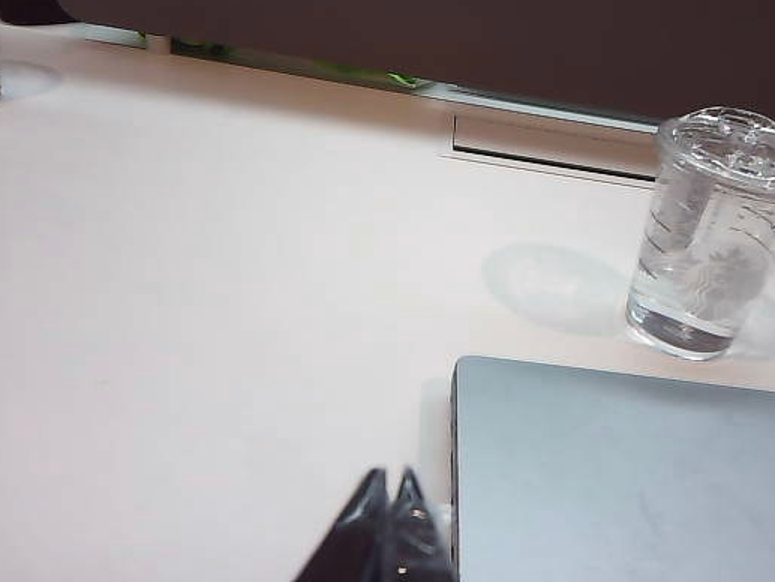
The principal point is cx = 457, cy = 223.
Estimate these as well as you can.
From the spot where the gripper fingertips meet, where is the cup? I want three numbers in centimetres, along the camera axes x right, y down, z forward.
(14.5, -3.2, 25.6)
How is the laptop positioned relative to the camera? Give its x, y, z in centimetres, where the axes are x right, y down, z forward.
(9.7, 10.9, 29.3)
